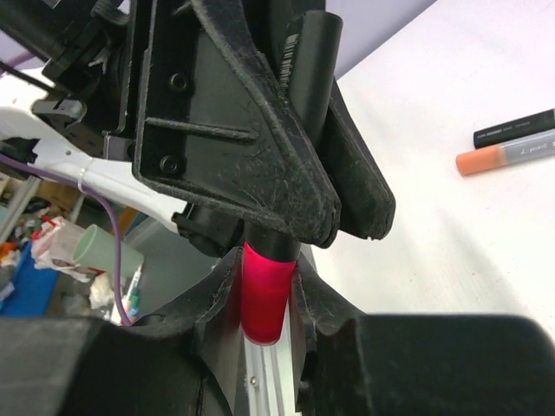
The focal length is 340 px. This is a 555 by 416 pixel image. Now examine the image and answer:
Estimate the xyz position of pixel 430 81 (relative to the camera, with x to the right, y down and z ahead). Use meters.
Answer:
(0.211, -0.179, 0.473)

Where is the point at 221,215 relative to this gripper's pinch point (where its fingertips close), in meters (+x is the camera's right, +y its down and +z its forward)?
(-0.066, -0.013, 0.276)

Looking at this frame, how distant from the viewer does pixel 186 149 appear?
0.12m

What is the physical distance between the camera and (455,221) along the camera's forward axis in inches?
13.86

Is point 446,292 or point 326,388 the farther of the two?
point 446,292

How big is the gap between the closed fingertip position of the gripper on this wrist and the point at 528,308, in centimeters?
25.1

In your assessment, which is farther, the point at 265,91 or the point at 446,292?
the point at 446,292

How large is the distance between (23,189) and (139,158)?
6.768 ft

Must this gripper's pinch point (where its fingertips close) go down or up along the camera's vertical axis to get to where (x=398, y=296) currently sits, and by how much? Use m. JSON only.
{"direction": "down", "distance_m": 0.070}

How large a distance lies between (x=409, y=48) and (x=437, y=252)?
14.07 inches

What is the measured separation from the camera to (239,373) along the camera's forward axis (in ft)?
1.42

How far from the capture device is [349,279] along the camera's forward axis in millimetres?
401

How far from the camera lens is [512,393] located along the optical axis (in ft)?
0.10

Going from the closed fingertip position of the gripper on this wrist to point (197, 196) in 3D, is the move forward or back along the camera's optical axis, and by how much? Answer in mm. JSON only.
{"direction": "back", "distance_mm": 37}

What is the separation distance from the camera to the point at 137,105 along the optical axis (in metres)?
0.13

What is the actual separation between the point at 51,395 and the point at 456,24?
61.4cm

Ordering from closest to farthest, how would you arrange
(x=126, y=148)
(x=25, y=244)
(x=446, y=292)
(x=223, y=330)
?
(x=223, y=330) < (x=126, y=148) < (x=446, y=292) < (x=25, y=244)

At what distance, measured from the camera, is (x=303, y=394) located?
2.58 inches

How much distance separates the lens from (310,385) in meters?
0.06

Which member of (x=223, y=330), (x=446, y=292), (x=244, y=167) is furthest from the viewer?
(x=446, y=292)

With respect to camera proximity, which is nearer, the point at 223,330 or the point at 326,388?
the point at 326,388

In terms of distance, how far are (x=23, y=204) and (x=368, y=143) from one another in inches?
72.61

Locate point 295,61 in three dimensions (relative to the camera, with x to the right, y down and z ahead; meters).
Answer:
(0.004, -0.041, 0.094)

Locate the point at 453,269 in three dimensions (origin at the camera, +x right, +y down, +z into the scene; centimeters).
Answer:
(16.9, 5.8, 32.9)

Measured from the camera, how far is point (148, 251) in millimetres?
757

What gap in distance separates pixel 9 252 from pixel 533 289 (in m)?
1.74

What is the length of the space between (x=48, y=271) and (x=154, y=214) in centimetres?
132.2
